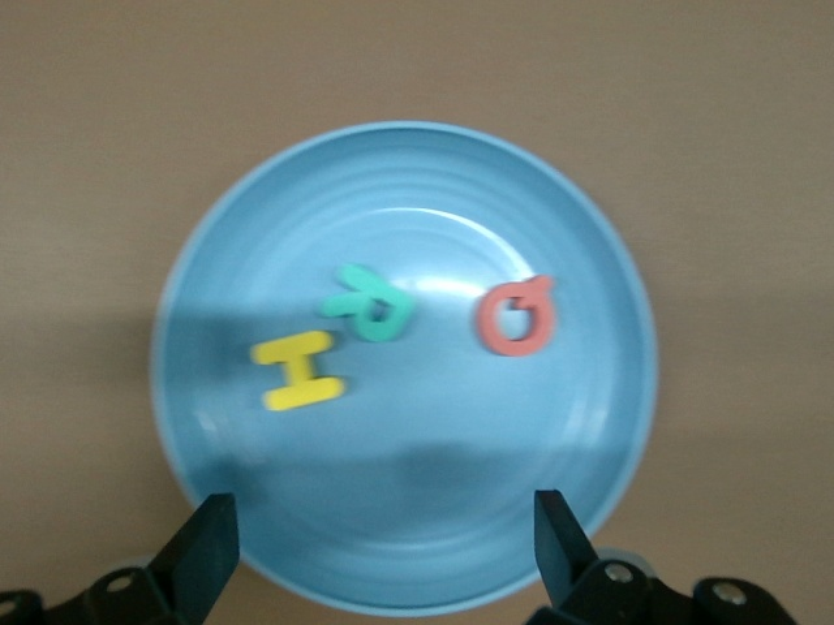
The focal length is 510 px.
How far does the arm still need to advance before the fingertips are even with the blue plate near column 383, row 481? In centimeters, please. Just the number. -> 5.4
